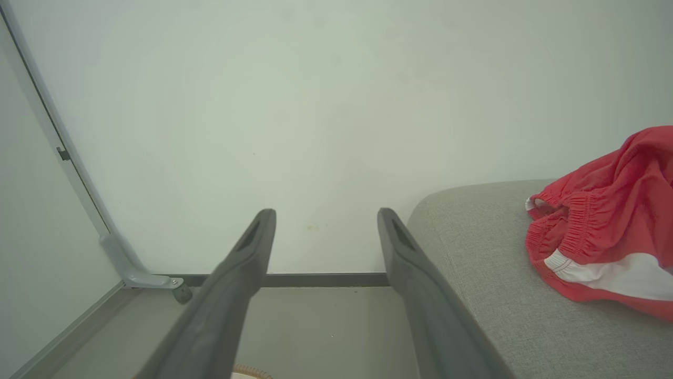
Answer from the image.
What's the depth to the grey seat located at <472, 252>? About 34.1 centimetres.
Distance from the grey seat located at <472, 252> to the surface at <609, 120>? roughly 43.4 centimetres
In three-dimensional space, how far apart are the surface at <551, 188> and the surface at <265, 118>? ~53.3 centimetres
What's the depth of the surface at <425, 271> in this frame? The depth is 7.8 centimetres.
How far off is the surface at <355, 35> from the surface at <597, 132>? Approximately 51.0 centimetres.
